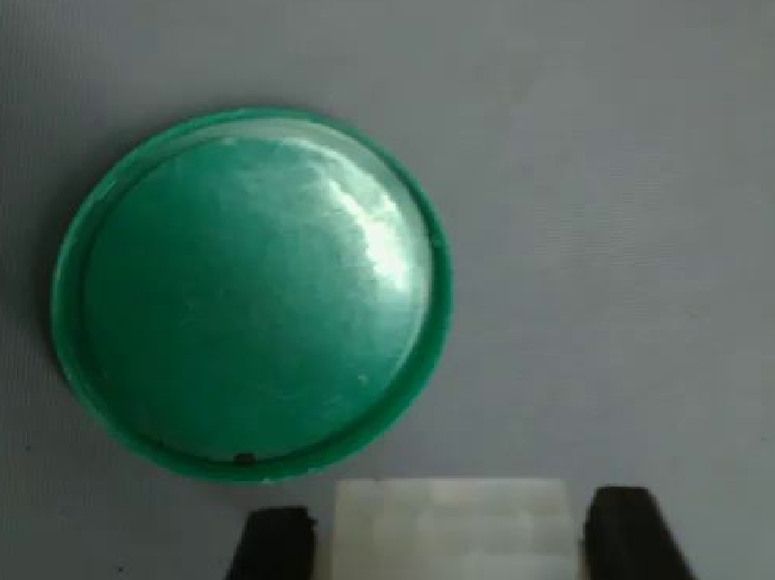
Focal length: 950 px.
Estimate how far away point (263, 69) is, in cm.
21.4
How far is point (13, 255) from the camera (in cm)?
21.0
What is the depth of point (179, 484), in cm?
23.1
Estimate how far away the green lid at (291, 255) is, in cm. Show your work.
Real size ≈ 8.9 cm
Edges: (113, 434), (390, 157)
Size in the image = √((390 − 113)² + (434 − 157)²) = 392 px
Distance = focal length × real size ÷ size in the image = 950 × 8.9 ÷ 392 = 21.6 cm
